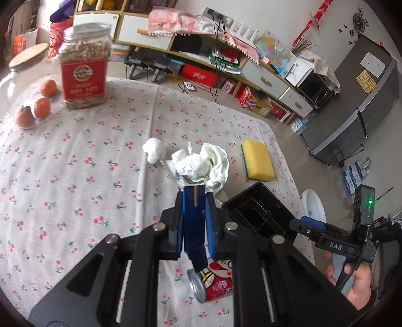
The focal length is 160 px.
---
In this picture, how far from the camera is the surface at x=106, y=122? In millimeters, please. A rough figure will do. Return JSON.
{"result_mm": 228}

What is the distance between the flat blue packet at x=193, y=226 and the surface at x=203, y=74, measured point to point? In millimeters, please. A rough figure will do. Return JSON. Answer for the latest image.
{"result_mm": 1180}

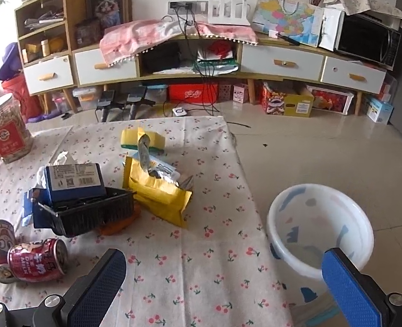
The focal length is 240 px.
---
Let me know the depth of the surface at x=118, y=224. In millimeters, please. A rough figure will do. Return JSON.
{"result_mm": 308}

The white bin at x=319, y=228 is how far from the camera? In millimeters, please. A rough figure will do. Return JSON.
{"result_mm": 429}

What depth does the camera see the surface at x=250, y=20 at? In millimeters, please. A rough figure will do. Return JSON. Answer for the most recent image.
{"result_mm": 1197}

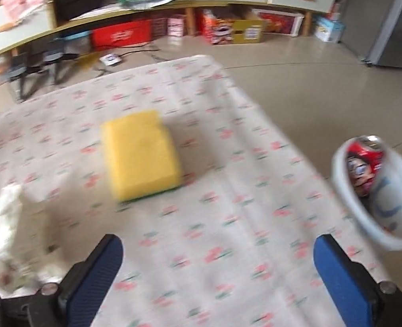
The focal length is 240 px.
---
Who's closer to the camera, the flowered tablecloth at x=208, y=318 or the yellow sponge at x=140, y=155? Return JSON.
{"result": "flowered tablecloth"}

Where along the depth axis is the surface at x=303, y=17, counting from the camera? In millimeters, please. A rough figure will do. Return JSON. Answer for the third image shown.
{"result_mm": 1174}

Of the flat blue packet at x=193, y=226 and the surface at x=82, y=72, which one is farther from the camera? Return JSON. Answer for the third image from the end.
{"result": "surface at x=82, y=72"}

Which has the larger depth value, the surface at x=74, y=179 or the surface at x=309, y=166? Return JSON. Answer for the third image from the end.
{"result": "surface at x=309, y=166"}

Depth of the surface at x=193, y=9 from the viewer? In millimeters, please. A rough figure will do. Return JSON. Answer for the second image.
{"result_mm": 1153}

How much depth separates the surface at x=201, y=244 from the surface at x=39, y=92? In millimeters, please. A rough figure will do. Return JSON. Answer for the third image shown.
{"result_mm": 608}

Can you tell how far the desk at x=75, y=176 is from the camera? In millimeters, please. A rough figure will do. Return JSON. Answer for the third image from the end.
{"result_mm": 163}

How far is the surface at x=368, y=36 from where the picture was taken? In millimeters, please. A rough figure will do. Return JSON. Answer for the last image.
{"result_mm": 1098}

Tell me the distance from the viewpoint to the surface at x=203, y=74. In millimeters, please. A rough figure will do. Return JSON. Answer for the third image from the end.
{"result_mm": 1059}

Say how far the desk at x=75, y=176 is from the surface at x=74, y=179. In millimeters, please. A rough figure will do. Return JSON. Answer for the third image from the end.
{"result_mm": 4}

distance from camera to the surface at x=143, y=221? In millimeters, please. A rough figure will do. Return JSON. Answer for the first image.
{"result_mm": 175}

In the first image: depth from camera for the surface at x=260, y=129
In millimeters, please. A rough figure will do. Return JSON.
{"result_mm": 426}

